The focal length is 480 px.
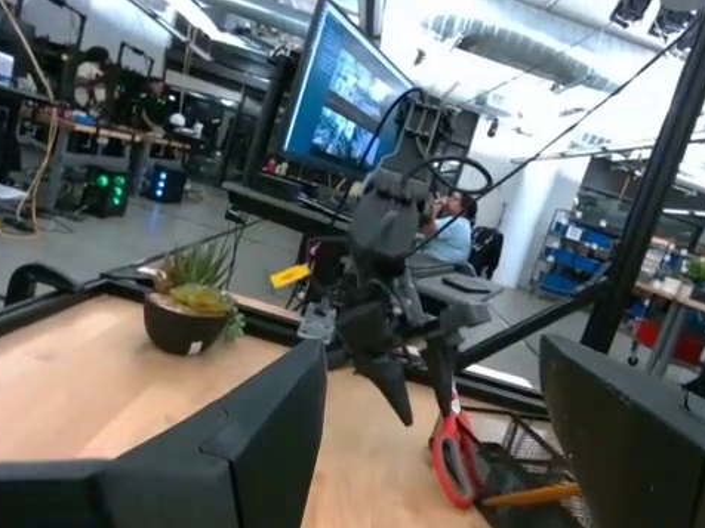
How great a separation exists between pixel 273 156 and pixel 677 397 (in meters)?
1.233

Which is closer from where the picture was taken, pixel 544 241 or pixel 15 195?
pixel 15 195

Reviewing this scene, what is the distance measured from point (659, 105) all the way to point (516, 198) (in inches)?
64.09

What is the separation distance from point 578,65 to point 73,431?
4.964 m

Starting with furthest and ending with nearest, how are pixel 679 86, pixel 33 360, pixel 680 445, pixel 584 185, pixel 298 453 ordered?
pixel 584 185, pixel 679 86, pixel 33 360, pixel 298 453, pixel 680 445

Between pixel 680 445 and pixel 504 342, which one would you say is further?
pixel 504 342

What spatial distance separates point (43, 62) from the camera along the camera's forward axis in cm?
398.4

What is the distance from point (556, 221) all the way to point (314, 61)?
4600 mm

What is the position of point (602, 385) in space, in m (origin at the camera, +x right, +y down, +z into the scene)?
(0.042, 0.020, 0.077)

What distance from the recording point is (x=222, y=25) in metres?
5.264

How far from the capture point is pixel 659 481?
0.063 metres

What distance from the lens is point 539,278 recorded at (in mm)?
5277

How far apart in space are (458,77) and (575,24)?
1297mm

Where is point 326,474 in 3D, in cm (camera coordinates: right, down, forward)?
(-2.3, 19.3, 43.9)

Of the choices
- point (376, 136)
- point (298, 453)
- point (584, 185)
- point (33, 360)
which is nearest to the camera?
point (298, 453)

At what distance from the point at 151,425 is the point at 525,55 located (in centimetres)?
503.2

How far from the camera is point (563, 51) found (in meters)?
4.267

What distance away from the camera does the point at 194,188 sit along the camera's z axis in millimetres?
5440

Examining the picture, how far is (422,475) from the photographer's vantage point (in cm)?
47.9

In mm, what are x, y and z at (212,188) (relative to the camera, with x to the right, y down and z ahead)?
(-1550, -843, 5462)

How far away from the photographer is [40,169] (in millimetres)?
3868

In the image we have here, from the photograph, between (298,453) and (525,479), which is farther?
(525,479)

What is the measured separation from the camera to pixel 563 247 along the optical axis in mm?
5203
